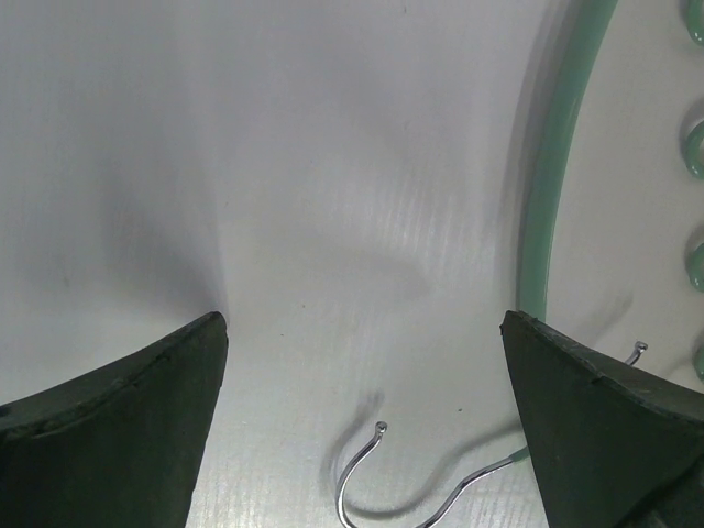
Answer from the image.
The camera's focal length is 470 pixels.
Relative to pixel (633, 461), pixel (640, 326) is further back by 12 cm.
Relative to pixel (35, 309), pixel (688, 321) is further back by 6 cm.
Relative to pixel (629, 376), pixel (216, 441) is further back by 7 cm.
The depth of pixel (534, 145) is 16 cm.
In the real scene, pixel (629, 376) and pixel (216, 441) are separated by 13 cm, point to point.
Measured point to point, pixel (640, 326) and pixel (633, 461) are 14 cm apart.
